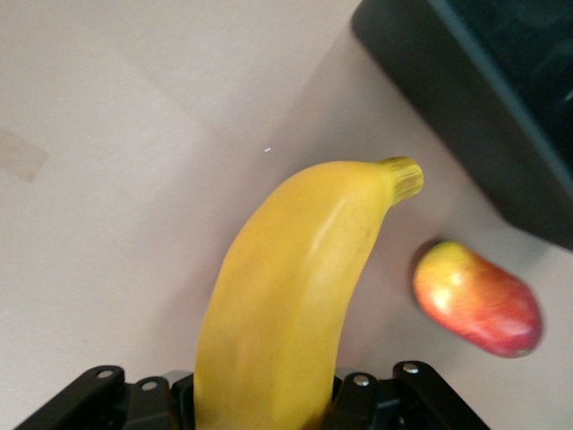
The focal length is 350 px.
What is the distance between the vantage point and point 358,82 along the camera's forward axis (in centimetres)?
24.6

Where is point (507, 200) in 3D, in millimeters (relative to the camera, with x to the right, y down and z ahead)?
(159, -14, 250)

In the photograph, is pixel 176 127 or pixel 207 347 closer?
pixel 207 347

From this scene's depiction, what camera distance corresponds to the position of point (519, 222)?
0.267m

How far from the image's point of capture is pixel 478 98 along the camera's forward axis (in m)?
0.178

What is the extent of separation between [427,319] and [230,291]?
247 mm

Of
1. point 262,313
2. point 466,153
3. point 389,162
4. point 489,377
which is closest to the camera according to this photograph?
point 262,313

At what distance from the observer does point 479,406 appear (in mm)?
331

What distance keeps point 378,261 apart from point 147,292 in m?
0.177

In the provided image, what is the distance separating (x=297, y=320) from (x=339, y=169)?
0.052m

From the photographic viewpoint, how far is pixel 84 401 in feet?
0.337

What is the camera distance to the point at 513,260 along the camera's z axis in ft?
0.993

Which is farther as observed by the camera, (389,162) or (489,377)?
(489,377)

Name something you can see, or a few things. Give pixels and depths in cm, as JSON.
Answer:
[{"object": "banana", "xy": [296, 296], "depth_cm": 9.4}]

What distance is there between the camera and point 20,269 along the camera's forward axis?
0.758ft

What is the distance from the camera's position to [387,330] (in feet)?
0.964

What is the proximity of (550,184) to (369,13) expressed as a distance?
140 millimetres

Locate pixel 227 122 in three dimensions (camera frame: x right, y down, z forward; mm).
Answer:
(-42, -66, 236)
